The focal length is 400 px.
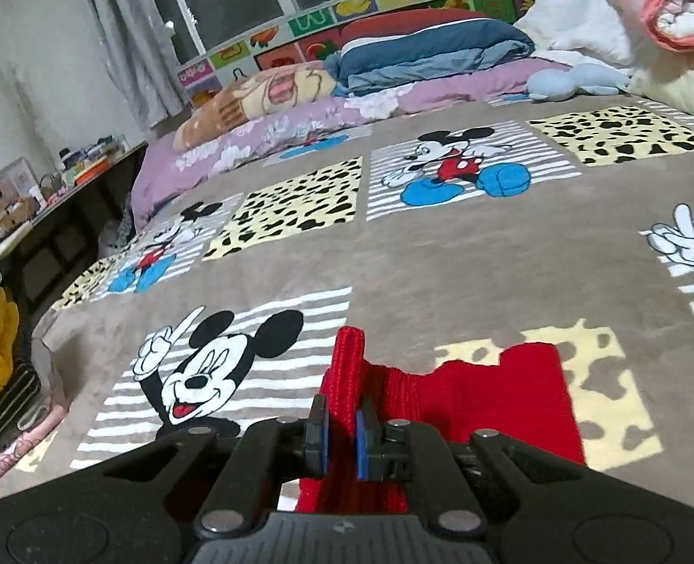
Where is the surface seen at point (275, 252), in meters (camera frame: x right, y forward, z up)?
(-0.098, 0.550, 0.041)

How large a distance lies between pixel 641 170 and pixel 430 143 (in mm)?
409

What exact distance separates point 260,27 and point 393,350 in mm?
1502

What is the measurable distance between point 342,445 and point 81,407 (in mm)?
457

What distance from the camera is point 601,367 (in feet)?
0.770

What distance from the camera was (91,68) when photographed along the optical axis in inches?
55.23

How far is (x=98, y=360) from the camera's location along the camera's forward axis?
0.489m

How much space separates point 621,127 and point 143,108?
1.666 meters

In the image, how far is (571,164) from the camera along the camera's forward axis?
18.95 inches

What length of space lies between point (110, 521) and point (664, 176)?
58.0 centimetres

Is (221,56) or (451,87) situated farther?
(221,56)

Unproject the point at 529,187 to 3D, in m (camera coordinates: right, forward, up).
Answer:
(0.231, 0.466, 0.123)

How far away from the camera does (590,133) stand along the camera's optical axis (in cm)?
54.8

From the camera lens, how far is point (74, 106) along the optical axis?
1.526 meters

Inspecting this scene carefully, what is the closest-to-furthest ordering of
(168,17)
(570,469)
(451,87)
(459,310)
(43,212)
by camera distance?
1. (570,469)
2. (459,310)
3. (451,87)
4. (43,212)
5. (168,17)

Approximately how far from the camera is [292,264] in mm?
497

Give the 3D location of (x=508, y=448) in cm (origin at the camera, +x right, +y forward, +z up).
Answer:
(3.4, 7.5, -3.5)

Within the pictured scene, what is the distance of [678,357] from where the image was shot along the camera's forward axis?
209 millimetres

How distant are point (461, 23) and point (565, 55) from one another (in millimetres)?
310

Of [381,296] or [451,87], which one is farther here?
[451,87]

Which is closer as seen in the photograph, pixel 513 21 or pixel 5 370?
pixel 5 370

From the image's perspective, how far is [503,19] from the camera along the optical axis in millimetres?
1204

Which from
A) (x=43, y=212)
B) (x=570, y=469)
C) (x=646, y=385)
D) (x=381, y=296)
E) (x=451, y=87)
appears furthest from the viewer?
(x=43, y=212)
